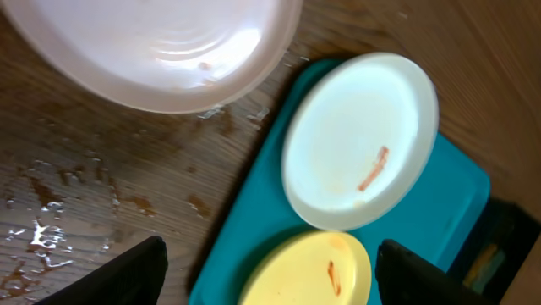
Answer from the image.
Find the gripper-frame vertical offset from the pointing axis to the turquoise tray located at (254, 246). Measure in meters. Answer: The TCP, moving up or down in gripper coordinates to center on the turquoise tray located at (254, 246), needs to go 0.140 m down.
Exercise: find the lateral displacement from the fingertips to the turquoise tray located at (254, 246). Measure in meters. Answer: Maybe 0.017 m to the left.
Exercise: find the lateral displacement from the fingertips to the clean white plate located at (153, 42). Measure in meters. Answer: Maybe 0.082 m to the left.
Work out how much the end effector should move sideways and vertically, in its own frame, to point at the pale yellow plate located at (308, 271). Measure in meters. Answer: Move the gripper 0.044 m to the right and 0.193 m down.
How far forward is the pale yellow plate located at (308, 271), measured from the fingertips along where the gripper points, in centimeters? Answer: 15.6 cm along the approach axis.
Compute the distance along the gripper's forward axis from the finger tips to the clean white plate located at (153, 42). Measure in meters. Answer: 0.134 m or so.
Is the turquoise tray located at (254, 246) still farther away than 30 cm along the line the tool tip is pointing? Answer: No
